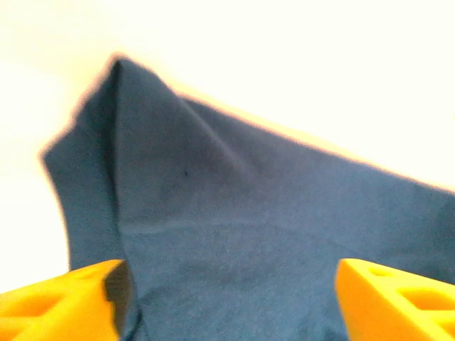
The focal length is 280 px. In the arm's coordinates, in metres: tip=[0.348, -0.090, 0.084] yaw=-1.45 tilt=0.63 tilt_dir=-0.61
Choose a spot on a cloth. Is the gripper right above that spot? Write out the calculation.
Cloth: at (232, 220)
Going straight down, the gripper lands at: (179, 234)
Gap right in the picture ≈ 0.032 m
Gap up in the picture ≈ 0.005 m
Picture right, in the arm's axes = (cos(yaw), sin(yaw)) = (cos(-1.45), sin(-1.45)) = (0.121, -0.993)
Picture up, in the arm's axes = (-sin(yaw), cos(yaw)) = (0.993, 0.121)
Move = gap right × picture right + gap up × picture up = 0.032 × (0.121, -0.993) + 0.005 × (0.993, 0.121) = (0.009, -0.031) m
Goal = tip + move = (0.348, -0.090) + (0.009, -0.031) = (0.357, -0.121) m
Distance to move = √(0.009² + (-0.031)²) = 0.032 m
Lined up (within 0.02 m)? 0.032 ≥ 0.02, so no
